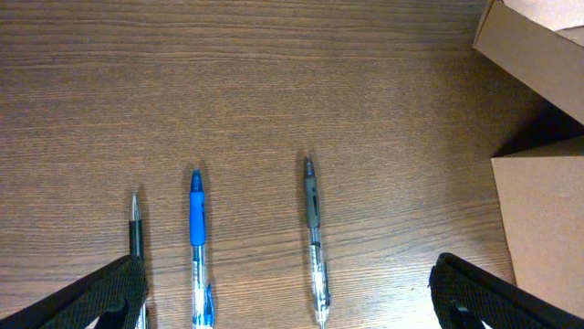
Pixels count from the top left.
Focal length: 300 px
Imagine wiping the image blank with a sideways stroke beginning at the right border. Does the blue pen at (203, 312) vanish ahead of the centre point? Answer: no
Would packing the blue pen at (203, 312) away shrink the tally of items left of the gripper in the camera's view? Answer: yes
